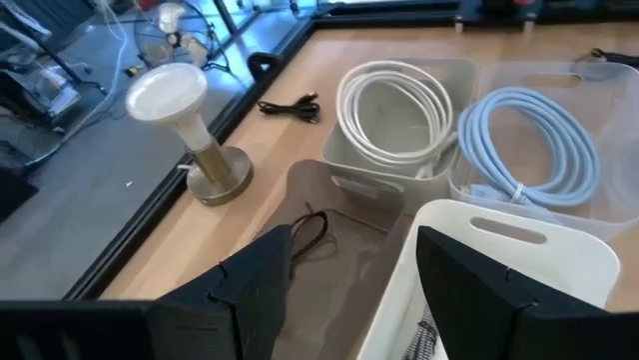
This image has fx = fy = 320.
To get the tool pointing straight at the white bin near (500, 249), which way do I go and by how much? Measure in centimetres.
Right 14.7 cm / down 9.7 cm
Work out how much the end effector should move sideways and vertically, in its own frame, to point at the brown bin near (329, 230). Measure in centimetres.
Left 0.2 cm / down 13.1 cm
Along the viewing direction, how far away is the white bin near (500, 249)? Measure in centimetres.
28.4 cm
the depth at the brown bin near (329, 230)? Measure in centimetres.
38.9 cm
